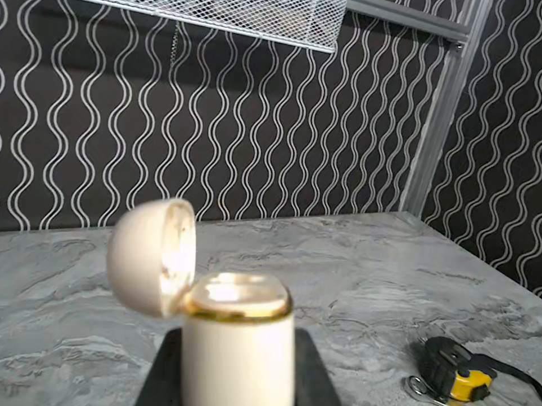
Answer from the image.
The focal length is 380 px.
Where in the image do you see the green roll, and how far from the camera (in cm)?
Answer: No green roll in view, so I can't say.
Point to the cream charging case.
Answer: (x=238, y=383)
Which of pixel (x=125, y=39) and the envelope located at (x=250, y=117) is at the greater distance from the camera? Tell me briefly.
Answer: I'd need a view that shows the envelope, and this one doesn't.
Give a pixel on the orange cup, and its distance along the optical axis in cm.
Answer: I don't see any orange cup in this image.
